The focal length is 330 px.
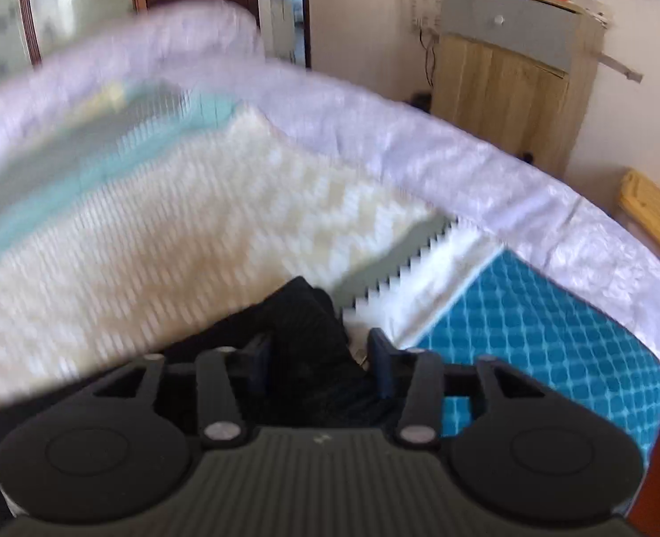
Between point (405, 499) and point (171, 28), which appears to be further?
point (171, 28)

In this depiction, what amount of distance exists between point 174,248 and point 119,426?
16.3 cm

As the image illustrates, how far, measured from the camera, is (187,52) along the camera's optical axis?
608mm

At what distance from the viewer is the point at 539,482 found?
3.9 cm

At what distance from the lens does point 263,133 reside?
30.4cm

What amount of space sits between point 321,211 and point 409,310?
0.308 ft

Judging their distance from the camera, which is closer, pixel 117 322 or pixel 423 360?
pixel 423 360

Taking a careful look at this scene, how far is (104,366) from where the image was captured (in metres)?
0.138

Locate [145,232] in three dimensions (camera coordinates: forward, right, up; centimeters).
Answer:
(20.8, -13.1, 2.5)

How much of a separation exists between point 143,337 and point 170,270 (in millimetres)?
48

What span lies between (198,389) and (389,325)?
113 millimetres

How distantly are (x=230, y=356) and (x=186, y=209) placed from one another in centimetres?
16.8

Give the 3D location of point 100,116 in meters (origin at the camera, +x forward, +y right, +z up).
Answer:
(0.372, -0.348, 0.230)

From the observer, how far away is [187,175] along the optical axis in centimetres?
25.4

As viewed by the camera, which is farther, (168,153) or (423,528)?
(168,153)

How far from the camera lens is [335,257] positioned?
0.194 meters

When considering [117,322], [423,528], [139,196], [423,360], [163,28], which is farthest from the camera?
[163,28]

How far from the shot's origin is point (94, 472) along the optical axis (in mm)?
38

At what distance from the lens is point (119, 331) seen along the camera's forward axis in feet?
0.503

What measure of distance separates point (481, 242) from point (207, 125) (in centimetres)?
28.9

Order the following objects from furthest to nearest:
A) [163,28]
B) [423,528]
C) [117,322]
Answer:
[163,28] → [117,322] → [423,528]

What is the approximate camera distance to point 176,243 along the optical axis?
200 millimetres

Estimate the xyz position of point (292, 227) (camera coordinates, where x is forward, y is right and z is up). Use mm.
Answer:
(212, -25, 27)
